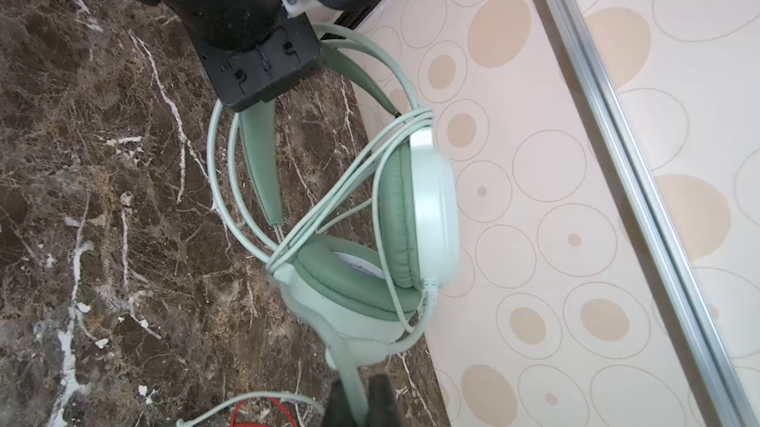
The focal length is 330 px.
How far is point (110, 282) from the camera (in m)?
0.363
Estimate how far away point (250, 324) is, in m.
0.453
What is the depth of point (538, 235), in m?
0.537
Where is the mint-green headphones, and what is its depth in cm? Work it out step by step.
Pixel: (357, 291)
Edges: (268, 272), (445, 156)
Size in the image = sqrt((445 - 268)**2 + (272 - 156)**2) = 212 px
Physical size ~ 14.9 cm
Distance from the camera = focal length * physical size / size in the image = 330 * 14.9 / 212 = 23.2 cm
